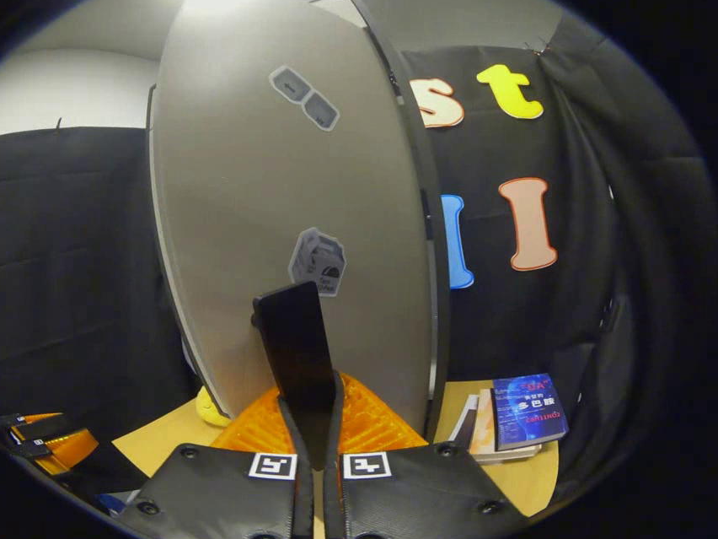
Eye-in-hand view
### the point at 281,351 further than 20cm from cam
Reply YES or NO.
NO

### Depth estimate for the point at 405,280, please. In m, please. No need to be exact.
Close to 0.25m.

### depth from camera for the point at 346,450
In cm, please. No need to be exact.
About 7cm from the camera.

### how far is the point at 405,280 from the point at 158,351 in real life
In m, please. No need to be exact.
Straight line: 1.20m.

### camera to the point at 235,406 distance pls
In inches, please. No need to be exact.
The camera is 4in from the point at 235,406.

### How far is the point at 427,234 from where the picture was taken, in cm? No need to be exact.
That's 28cm.

